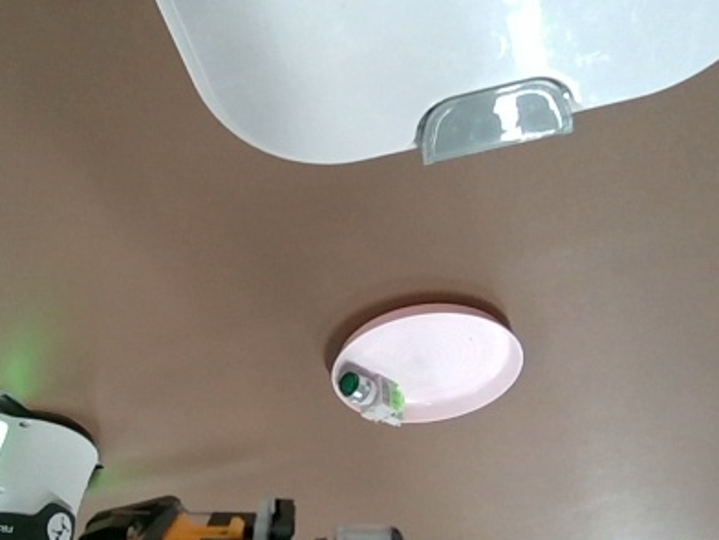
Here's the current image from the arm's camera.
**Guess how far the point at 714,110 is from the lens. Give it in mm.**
510mm

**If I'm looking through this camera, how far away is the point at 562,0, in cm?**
27.7cm

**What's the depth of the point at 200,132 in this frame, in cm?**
48.1cm

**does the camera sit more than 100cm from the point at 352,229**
no

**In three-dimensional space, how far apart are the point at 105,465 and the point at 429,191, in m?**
0.535m

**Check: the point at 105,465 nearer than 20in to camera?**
no

